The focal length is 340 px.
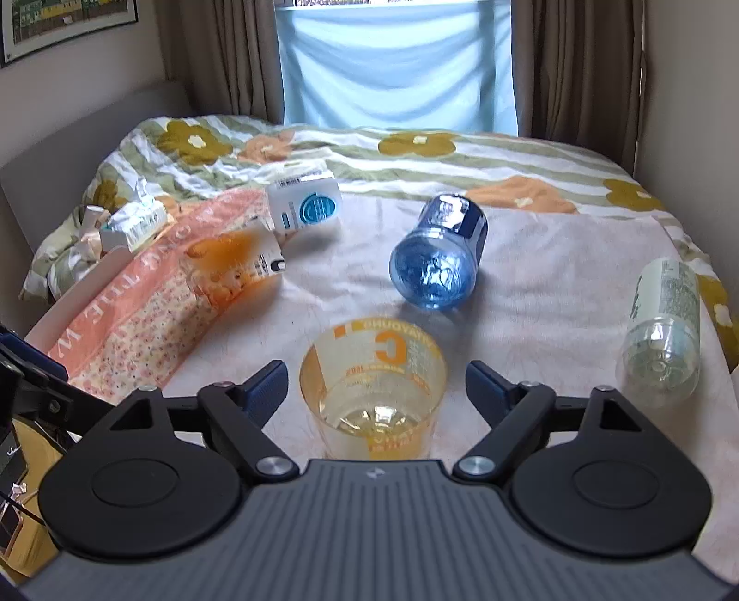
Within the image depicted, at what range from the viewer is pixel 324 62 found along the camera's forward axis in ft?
4.51

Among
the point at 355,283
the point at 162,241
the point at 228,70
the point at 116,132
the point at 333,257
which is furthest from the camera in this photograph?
the point at 228,70

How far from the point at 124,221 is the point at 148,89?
103.1cm

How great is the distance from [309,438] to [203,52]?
1.78 m

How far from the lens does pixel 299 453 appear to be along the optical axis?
0.18m

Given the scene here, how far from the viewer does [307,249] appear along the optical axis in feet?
1.13

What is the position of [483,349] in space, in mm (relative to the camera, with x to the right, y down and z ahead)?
(77, 46, 231)

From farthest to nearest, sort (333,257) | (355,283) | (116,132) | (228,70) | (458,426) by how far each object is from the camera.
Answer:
(228,70) > (116,132) > (333,257) > (355,283) > (458,426)

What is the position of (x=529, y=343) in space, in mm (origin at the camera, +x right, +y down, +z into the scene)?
(113, 43, 229)

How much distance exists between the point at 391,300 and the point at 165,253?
11.53 inches

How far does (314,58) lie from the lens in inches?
53.91

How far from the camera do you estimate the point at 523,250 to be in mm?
315

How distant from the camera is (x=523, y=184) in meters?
0.81

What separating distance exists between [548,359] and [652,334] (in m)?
0.08

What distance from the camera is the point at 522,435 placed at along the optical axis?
0.06 m

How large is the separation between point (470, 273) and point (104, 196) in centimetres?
118.9

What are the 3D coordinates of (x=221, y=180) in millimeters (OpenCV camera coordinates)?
(-504, -342, 1031)

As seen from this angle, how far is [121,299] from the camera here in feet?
0.99

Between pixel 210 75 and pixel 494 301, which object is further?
pixel 210 75

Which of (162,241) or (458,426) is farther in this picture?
(162,241)

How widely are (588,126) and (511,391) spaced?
1.47 metres

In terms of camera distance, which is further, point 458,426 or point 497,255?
point 497,255

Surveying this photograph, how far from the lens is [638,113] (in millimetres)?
920
